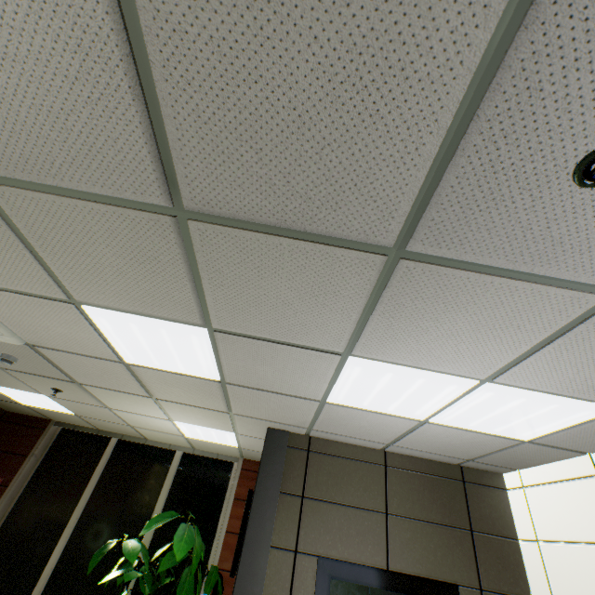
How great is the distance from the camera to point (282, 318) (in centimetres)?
190

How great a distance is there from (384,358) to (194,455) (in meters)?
5.70

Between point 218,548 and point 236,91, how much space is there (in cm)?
667

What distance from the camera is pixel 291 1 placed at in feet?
2.51

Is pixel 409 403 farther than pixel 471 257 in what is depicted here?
Yes

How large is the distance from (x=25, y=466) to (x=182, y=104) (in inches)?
302

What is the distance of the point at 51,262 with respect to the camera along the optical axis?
1827 millimetres

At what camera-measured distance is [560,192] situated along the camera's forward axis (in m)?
1.03

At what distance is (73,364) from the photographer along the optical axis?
3.24 m

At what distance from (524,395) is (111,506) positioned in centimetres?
691

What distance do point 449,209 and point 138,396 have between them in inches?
159

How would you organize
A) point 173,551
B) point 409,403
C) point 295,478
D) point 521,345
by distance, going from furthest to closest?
point 173,551, point 295,478, point 409,403, point 521,345

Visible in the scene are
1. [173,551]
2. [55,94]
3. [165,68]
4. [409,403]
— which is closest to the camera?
[165,68]

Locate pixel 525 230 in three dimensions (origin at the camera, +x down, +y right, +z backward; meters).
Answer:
(-0.26, 0.89, -1.16)

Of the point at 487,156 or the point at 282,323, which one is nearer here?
the point at 487,156

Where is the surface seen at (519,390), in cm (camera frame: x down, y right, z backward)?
(66, 158, -212)

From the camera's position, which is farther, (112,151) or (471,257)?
(471,257)

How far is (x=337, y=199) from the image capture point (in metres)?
1.18

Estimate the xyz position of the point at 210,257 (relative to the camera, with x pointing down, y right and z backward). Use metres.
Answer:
(-0.21, -0.46, -1.56)

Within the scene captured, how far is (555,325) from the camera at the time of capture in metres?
1.55

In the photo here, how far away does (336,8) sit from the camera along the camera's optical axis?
2.50 feet

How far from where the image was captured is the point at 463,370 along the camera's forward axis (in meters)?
2.04

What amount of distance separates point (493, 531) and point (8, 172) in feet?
17.5
